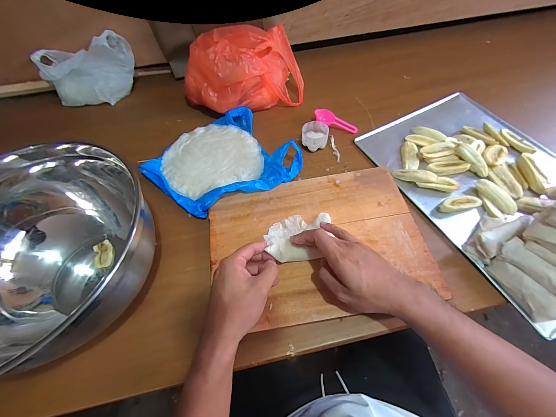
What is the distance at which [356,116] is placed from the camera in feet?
1.99

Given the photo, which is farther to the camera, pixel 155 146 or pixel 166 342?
pixel 155 146

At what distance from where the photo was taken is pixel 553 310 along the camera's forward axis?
333mm

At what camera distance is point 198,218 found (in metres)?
0.46

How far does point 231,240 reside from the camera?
0.42 meters

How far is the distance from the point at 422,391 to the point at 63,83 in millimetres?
1074

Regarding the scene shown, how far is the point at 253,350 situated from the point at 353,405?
201mm

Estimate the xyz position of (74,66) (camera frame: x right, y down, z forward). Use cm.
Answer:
(-52.3, -36.4, 62.7)

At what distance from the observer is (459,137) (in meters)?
0.55

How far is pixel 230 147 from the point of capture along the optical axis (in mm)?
550

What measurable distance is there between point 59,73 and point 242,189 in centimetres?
61.2

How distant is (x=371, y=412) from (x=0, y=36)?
1.17m

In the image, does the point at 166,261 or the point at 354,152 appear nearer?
the point at 166,261

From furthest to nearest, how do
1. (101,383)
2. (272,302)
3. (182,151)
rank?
1. (182,151)
2. (101,383)
3. (272,302)

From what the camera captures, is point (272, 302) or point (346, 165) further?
point (346, 165)

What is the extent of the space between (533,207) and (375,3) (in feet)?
2.19

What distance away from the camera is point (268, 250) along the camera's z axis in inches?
14.12

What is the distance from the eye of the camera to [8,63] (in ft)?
2.13

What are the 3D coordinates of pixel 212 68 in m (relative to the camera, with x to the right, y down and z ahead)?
(-0.133, -0.287, 0.500)

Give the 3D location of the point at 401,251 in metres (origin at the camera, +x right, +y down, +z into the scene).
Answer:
(0.200, 0.069, 0.396)

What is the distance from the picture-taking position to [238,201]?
464mm

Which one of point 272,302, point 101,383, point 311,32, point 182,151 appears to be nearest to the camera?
point 272,302

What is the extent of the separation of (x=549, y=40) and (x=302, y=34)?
3.028 feet
